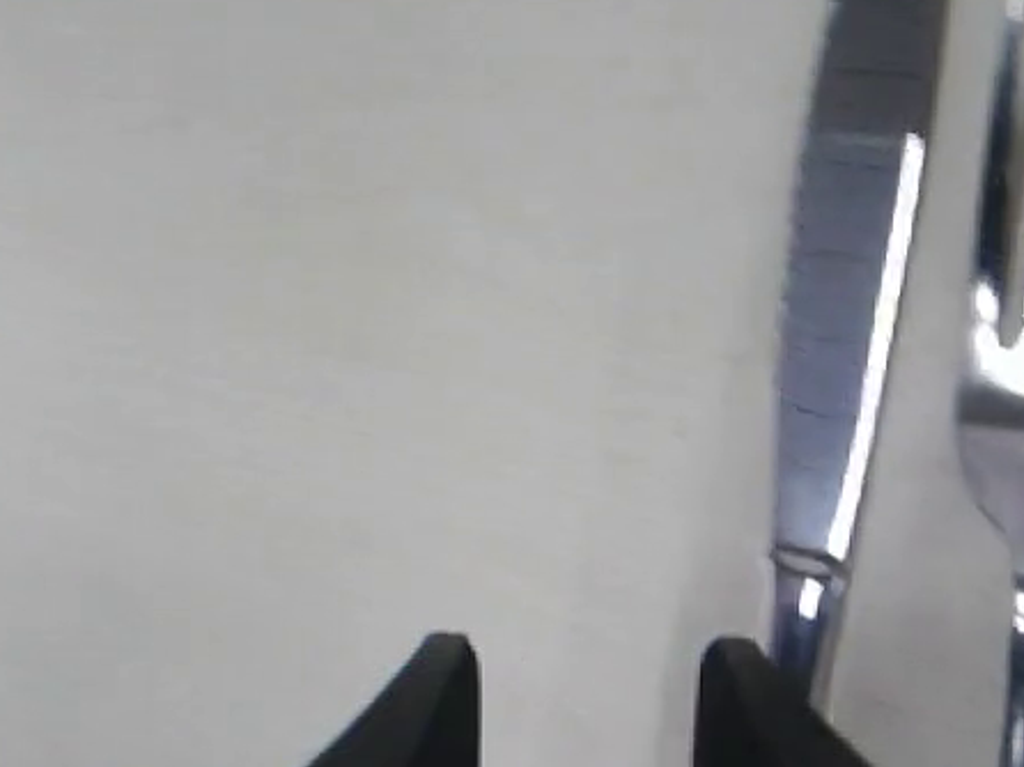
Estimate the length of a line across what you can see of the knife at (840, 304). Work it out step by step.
Real span ≈ 1.7 cm
Endpoints: (782, 295), (898, 314)
Span in pixels = √((898 - 782)² + (314 - 295)²) = 118 px
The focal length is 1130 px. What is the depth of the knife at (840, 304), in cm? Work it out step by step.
Depth = focal length × real span / span in pixels = 1130 × 1.7 / 118 = 16.3 cm
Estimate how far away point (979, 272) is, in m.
0.16
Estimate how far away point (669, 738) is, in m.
0.18
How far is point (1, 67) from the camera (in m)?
0.26
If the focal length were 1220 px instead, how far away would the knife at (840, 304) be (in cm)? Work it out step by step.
Depth = focal length × real span / span in pixels = 1220 × 1.7 / 118 = 17.6 cm
